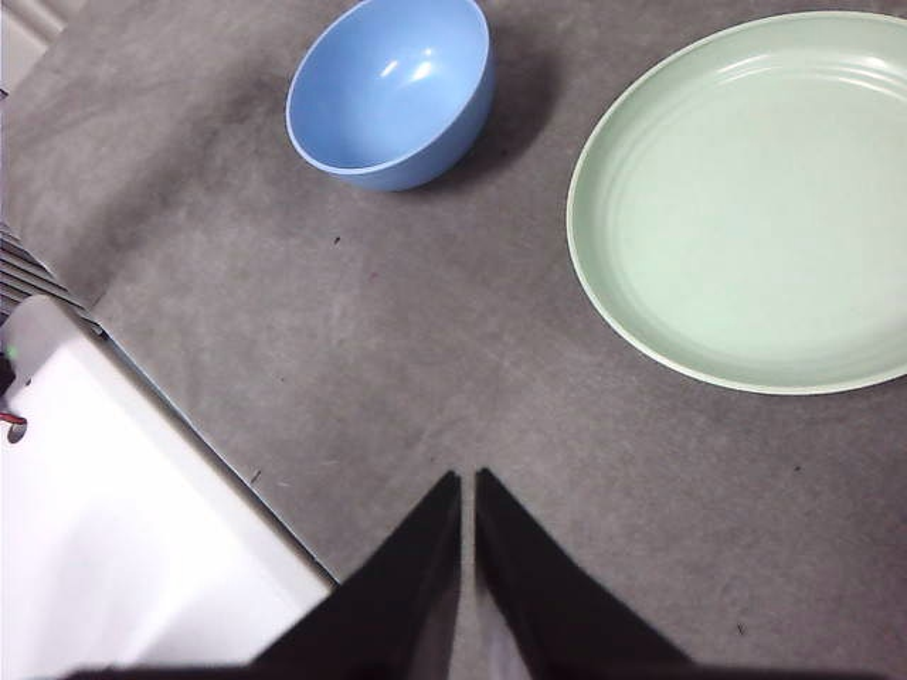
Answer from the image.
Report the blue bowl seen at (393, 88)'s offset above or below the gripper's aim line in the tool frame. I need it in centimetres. The TCP, moving up or down in the gripper's own frame to center on the blue bowl seen at (393, 88), needs to go 7.3 centimetres up.
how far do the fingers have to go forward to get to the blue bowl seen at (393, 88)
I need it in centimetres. Estimated 37.6 centimetres.
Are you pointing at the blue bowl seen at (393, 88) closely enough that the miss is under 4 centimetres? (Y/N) N.
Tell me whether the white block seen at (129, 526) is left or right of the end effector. left
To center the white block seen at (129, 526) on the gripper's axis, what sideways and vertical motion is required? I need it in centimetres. Go 21.2 centimetres to the left and 18.6 centimetres down.
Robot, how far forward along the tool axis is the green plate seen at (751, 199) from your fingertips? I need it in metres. Approximately 0.228 metres.
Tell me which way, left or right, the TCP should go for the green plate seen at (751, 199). Pretty sure it's right.
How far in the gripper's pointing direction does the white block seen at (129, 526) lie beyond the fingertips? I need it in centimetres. 23.2 centimetres.
